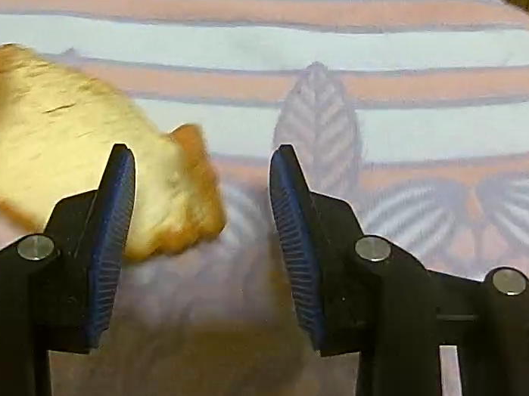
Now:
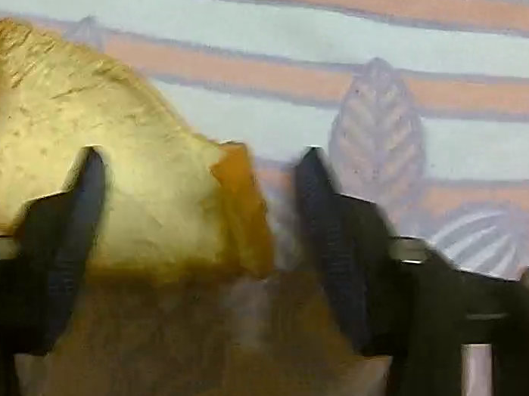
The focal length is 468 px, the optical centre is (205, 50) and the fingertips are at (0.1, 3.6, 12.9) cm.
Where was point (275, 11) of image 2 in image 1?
[228, 31]
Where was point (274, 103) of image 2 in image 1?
[226, 107]
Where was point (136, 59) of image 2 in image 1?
[112, 79]
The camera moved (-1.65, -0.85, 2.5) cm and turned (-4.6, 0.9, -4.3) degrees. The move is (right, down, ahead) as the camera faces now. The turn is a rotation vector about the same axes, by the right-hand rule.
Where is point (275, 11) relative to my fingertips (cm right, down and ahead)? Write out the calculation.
Same point in image 1: (228, 31)
Lens distortion: small
Corrected for the turn = (228, 31) rotated by (4.6, -0.9, 4.3) degrees = (224, -5)
Shift in x = 224 - 275 = -51 px
Pixels from centre = 224 - 205 = 19 px
Depth = (focal length × move right - pixels from centre × move ahead) / shift = (468 × (-1.65) - 19 × 2.5) / (-51) = (-772.2 - 47.5) / (-51) = -819.7 / (-51) = 16.1 cm
Right of the camera = (x - centre x) × depth / focal length = (275 - 205) × 16.1 / 468 = 2.4 cm
Down from the camera = (y - centre y) × depth / focal length = (11 - 50) × 16.1 / 468 = -1.3 cm
Offset = (right, down, depth) - fingertips = (2.4, -1.3, 16.1) - (0.1, 3.6, 12.9) = (2.3, -4.9, 3.2) cm
Would the fingertips close on that exact spot? no
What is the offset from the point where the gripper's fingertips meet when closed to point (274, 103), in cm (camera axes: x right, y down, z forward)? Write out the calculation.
Same point in image 1: (226, 107)
Lens distortion: small
Corrected for the turn = (226, 107) rotated by (4.6, -0.9, 4.3) degrees = (216, 70)
Shift in x = 216 - 274 = -58 px
Pixels from centre = 216 - 205 = 11 px
Depth = (focal length × move right - pixels from centre × move ahead) / shift = (468 × (-1.65) - 11 × 2.5) / (-58) = (-772.2 - 27.5) / (-58) = -799.7 / (-58) = 13.8 cm
Right of the camera = (x - centre x) × depth / focal length = (274 - 205) × 13.8 / 468 = 2.0 cm
Down from the camera = (y - centre y) × depth / focal length = (103 - 50) × 13.8 / 468 = 1.6 cm
Offset = (right, down, depth) - fingertips = (2.0, 1.6, 13.8) - (0.1, 3.6, 12.9) = (1.9, -2.0, 0.9) cm
Would the fingertips close on that exact spot? maybe
